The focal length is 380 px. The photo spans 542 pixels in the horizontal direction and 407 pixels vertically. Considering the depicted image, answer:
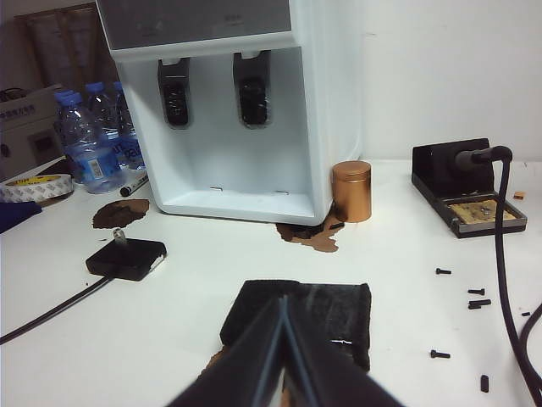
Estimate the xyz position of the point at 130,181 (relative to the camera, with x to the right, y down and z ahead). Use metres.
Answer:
(-0.259, -0.037, 0.690)

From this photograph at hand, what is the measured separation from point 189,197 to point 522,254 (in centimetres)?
40.8

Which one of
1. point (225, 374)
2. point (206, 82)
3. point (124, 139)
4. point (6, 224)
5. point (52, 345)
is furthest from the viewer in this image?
point (124, 139)

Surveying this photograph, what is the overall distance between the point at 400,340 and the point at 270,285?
0.365 feet

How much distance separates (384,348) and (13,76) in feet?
6.86

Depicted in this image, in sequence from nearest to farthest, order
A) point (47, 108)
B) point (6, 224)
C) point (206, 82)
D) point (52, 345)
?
point (52, 345) → point (206, 82) → point (6, 224) → point (47, 108)

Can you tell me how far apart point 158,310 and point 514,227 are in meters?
0.38

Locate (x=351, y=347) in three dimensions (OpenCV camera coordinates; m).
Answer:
(0.050, 0.097, 0.259)

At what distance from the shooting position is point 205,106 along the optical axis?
48.5 cm

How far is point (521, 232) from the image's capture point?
1.365ft

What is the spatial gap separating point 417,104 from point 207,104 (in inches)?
13.56

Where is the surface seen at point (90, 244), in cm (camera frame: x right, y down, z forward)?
(-24.0, 5.5, 50.1)

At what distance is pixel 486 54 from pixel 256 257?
44.7 cm

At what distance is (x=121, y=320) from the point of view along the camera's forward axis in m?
0.36

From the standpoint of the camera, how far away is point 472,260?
0.38 meters

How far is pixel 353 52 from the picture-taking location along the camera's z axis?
1.800 feet

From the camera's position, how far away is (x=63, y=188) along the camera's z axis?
0.66 m

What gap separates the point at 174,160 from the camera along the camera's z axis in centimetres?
53.8

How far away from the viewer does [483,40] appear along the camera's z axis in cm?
55.3

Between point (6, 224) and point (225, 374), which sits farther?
point (6, 224)

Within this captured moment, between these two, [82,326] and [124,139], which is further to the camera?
[124,139]

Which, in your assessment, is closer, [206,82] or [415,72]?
[206,82]

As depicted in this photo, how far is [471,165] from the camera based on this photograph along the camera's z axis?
456 mm
